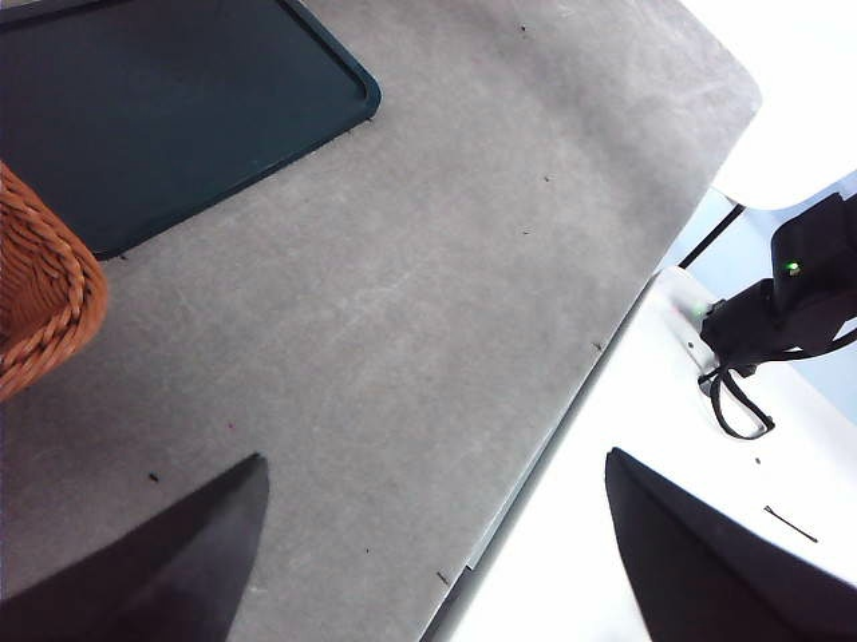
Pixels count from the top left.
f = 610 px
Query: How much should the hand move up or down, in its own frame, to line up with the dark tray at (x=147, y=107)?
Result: 6.3 centimetres up
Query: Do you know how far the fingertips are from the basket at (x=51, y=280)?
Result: 22.2 centimetres
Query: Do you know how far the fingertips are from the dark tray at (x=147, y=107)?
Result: 35.3 centimetres
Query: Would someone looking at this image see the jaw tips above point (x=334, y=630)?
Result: yes
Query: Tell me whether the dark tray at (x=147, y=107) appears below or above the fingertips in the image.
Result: above
